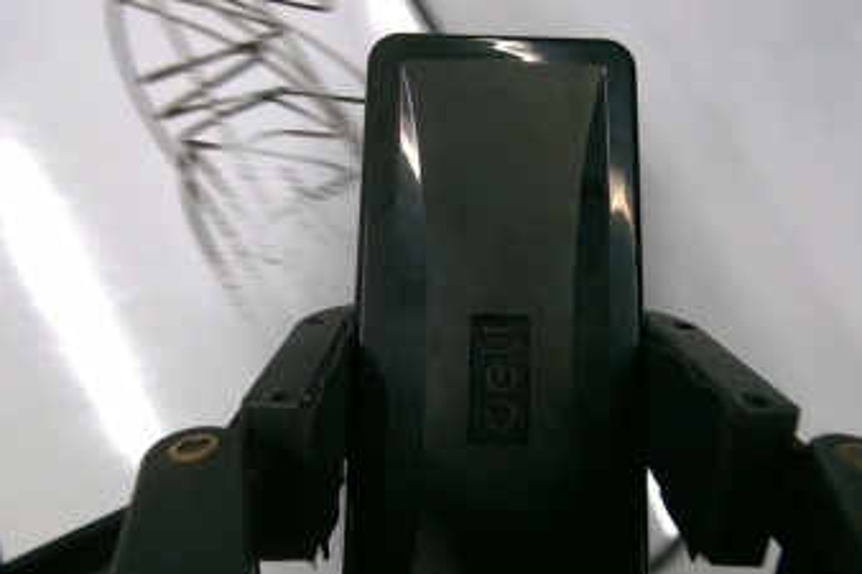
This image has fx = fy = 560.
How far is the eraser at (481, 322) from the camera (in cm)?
8.0
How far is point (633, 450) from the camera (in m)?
0.078
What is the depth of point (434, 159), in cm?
8.0
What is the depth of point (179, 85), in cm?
12.3
